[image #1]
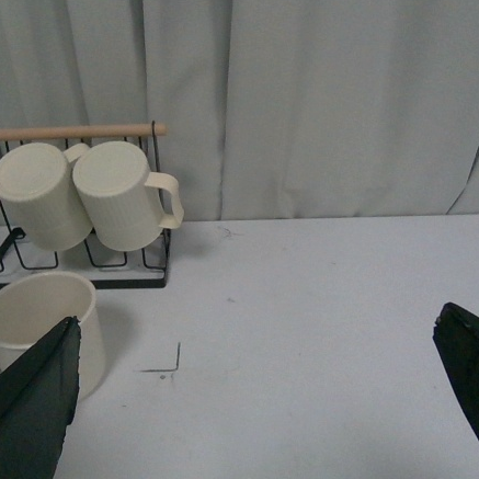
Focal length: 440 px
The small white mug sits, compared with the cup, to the left in the photo.
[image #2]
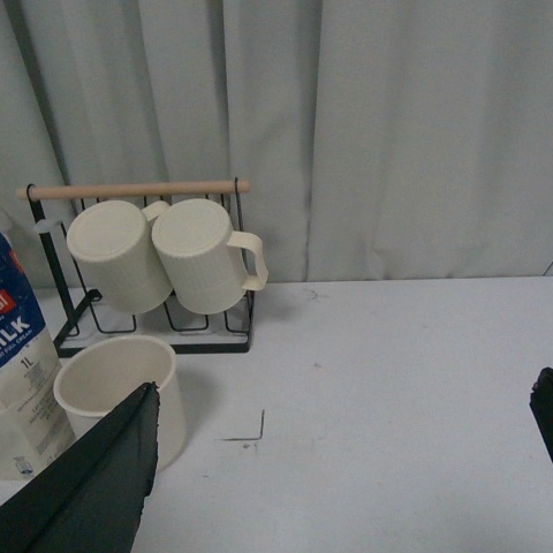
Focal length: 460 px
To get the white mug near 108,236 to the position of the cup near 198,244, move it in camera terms 85 mm right, 8 mm down and 4 mm back.
